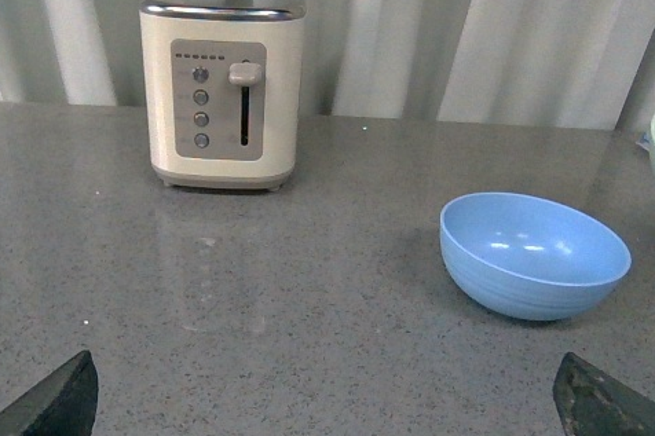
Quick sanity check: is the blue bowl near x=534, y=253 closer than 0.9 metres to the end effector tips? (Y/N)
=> Y
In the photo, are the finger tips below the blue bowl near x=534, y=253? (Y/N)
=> Y
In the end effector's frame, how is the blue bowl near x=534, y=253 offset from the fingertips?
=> right by 0.212 metres, down by 0.155 metres, forward by 0.316 metres
